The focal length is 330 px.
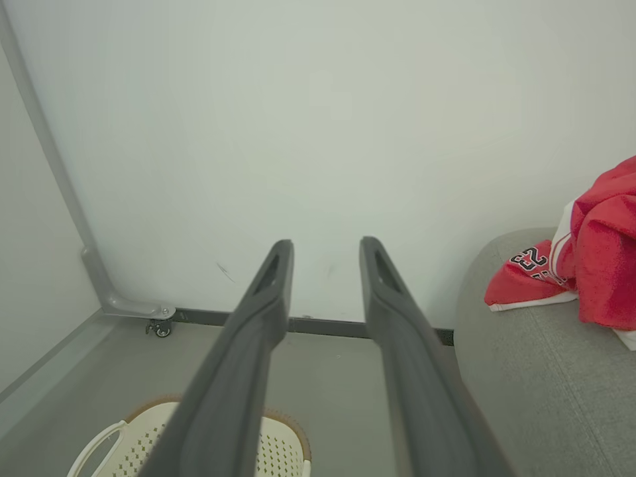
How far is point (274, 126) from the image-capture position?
57.8 centimetres

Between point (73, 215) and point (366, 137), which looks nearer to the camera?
point (366, 137)

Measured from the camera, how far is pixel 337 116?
21.55 inches

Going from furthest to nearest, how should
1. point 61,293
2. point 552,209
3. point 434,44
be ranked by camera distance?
point 61,293
point 552,209
point 434,44

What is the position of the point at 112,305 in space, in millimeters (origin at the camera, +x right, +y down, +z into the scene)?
(-519, 169, 812)

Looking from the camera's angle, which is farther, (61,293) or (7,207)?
(61,293)

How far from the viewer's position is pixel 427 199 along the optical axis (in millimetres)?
584

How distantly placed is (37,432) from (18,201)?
1.518 ft

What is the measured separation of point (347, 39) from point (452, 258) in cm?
42.3

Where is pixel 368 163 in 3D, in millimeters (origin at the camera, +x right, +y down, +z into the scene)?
(89, -131, 576)

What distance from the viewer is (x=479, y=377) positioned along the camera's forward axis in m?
0.429

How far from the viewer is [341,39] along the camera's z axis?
1.616ft

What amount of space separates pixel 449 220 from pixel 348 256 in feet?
0.668

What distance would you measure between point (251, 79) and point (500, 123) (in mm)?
405

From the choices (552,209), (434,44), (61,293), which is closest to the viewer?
(434,44)

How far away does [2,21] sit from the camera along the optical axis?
0.558 m

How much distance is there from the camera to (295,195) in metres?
0.634

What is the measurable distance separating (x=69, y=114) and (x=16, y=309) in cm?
41.1

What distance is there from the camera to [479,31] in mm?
453

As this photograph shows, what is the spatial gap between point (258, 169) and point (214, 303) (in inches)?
15.14

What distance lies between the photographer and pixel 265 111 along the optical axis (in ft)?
1.864

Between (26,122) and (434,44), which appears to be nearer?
(434,44)

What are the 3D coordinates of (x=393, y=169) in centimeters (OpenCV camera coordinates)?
(13.2, -12.1, 57.1)
